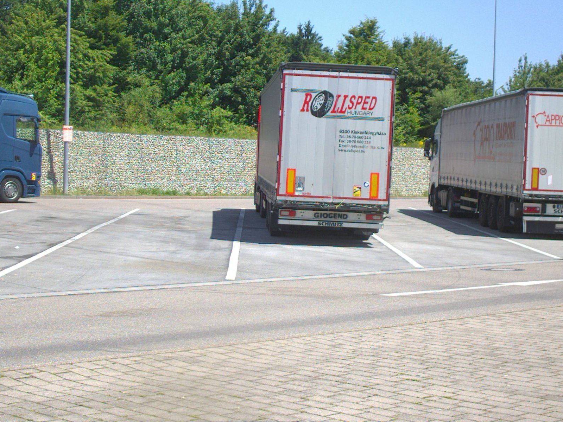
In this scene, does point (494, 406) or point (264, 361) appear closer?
point (494, 406)

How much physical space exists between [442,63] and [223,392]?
211 ft

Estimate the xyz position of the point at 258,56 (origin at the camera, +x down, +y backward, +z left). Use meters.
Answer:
(-7.61, -59.84, 1.13)

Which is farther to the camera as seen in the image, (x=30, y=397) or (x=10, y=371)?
(x=10, y=371)

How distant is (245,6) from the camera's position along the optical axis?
6044 centimetres

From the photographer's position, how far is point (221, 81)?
6005cm

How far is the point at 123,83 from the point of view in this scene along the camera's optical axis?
5556cm

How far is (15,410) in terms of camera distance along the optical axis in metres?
7.17

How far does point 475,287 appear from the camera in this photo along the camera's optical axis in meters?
17.9

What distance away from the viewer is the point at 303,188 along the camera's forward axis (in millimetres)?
26695

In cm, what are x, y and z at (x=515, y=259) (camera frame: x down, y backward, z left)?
(100, -2542, -491)

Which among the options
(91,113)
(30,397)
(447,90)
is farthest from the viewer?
(447,90)

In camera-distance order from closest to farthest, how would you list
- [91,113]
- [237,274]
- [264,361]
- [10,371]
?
1. [10,371]
2. [264,361]
3. [237,274]
4. [91,113]

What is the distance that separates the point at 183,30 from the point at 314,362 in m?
49.1

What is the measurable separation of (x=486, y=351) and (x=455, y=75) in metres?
62.0

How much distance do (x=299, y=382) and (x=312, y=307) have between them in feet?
20.5

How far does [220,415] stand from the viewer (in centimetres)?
718

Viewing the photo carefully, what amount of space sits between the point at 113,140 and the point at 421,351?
135 ft

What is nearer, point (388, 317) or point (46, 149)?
point (388, 317)

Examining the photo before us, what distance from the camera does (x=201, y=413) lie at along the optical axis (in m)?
7.29

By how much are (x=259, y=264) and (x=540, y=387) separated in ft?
43.6

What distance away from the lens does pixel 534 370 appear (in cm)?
930

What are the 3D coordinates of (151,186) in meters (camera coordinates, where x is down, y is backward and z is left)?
(-1.05, -51.32, 5.56)
